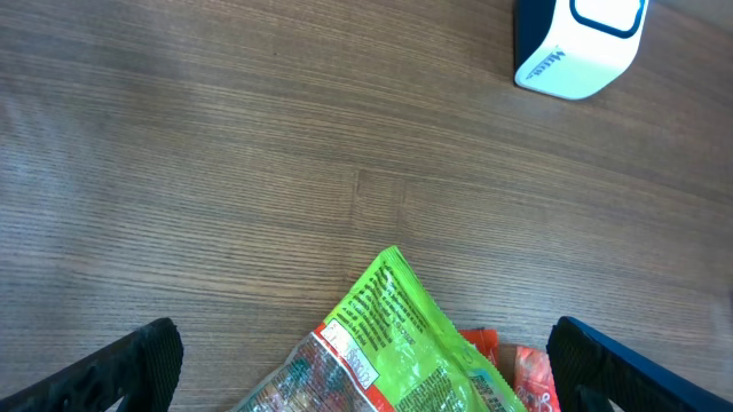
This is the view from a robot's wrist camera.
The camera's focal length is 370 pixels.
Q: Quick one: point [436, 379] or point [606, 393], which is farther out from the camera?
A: Point [436, 379].
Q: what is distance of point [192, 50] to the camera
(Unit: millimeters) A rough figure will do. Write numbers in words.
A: Two hundred fifty-two millimetres.
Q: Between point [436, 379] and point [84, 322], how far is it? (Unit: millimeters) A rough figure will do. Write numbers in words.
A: Two hundred five millimetres.
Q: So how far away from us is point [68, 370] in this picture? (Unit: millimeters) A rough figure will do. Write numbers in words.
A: Sixty-seven millimetres.
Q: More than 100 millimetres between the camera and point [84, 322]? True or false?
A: True.
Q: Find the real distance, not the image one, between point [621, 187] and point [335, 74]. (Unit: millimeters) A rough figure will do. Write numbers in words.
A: Two hundred eighty-nine millimetres.
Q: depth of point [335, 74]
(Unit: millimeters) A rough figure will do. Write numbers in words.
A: Two hundred eighty-two millimetres.
